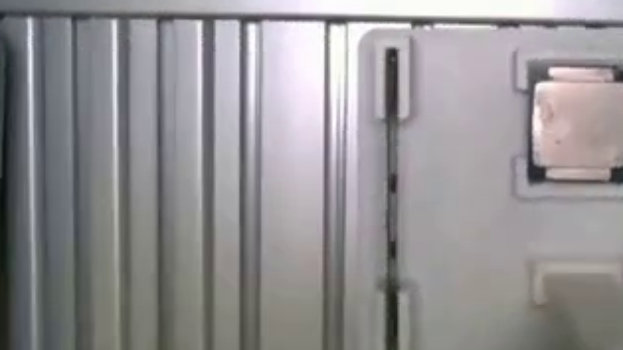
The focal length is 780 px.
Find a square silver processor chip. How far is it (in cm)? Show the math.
Pixel: (578, 133)
Edges: (579, 180), (581, 65)
Size in the image = √((581 − 579)² + (180 − 65)²) = 115 px
Real size ≈ 5.0 cm
Depth = focal length × real size / size in the image = 780 × 5.0 / 115 = 33.9 cm
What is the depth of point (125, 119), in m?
0.36
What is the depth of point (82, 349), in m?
0.37
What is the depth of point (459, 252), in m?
0.35
